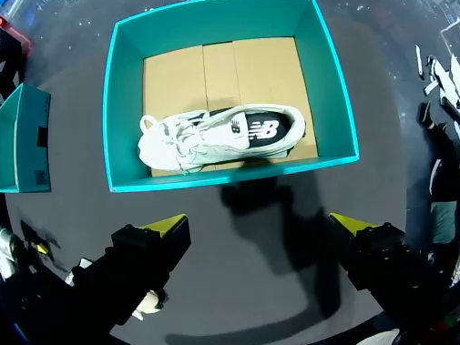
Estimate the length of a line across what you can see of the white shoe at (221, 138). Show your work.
Real span ≈ 7.1 cm
Edge pixels: (219, 111), (224, 160)
Apparent span = √((224 - 219)² + (160 - 111)²) = 49 px
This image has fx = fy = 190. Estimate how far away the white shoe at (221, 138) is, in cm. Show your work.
Distance = focal length × real span / apparent span = 190 × 7.1 / 49 = 27.5 cm
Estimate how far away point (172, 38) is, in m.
0.323
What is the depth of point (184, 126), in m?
0.281
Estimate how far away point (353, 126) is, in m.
0.256
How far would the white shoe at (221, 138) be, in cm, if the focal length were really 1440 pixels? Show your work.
Distance = focal length × real span / apparent span = 1440 × 7.1 / 49 = 208.7 cm
